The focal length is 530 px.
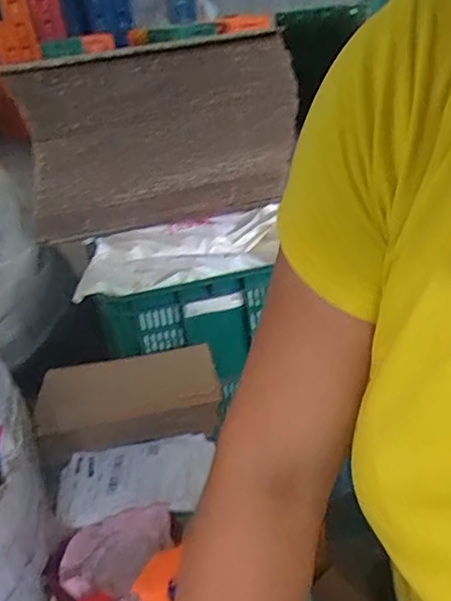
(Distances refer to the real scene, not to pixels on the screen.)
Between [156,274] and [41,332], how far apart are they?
0.31 meters

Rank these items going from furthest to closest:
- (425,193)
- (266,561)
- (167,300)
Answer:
(167,300) → (266,561) → (425,193)

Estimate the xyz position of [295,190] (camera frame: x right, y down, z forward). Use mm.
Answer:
(34, -54, 258)

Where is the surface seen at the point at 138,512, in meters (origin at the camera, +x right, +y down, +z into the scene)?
(-0.110, 0.265, 0.673)

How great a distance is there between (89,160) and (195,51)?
0.872 feet

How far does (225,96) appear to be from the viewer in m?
0.97

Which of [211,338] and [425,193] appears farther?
[211,338]

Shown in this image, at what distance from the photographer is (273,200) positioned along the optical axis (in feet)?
3.55

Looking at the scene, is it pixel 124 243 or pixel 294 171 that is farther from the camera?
pixel 124 243

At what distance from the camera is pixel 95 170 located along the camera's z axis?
96.6 cm

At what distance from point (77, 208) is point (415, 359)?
2.989ft

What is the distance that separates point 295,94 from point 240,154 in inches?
6.02

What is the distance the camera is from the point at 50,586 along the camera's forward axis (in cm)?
59.2

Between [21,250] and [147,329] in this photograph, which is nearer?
[147,329]

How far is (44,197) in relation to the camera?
0.94 meters

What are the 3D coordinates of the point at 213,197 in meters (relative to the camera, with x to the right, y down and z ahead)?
(-0.023, -0.207, 1.062)

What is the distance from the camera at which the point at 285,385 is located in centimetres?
29.3

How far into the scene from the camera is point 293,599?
309 millimetres

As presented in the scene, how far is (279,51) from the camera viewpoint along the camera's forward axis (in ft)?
3.14

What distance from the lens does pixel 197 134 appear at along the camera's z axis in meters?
1.00

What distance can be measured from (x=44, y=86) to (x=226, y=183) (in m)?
0.38

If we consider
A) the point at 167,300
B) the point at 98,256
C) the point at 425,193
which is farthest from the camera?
the point at 98,256

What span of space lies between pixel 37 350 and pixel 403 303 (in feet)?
3.04
